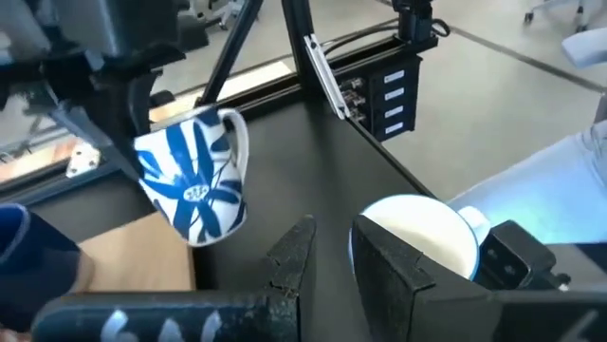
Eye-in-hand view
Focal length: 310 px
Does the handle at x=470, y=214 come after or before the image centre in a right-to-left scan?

before

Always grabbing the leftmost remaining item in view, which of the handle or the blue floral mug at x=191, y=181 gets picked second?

the handle

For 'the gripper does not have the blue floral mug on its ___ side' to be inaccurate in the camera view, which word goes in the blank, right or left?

left

